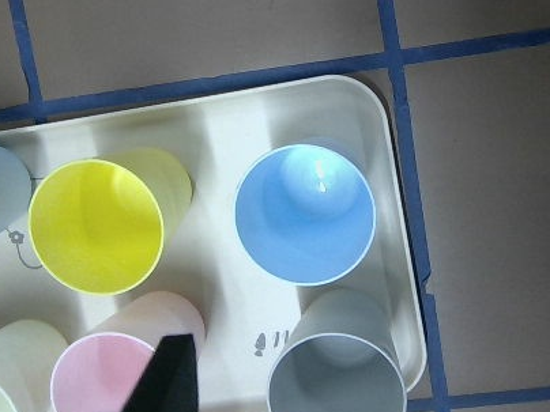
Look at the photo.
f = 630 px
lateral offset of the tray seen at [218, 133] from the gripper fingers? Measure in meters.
Left 0.092 m

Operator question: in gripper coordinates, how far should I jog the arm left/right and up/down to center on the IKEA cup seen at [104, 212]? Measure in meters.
Left 0.160 m, down 0.028 m

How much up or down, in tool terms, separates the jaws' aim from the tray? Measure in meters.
Up 0.019 m

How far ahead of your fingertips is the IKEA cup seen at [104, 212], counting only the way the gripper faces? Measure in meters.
0.235 m

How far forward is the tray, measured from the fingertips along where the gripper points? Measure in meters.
0.258 m

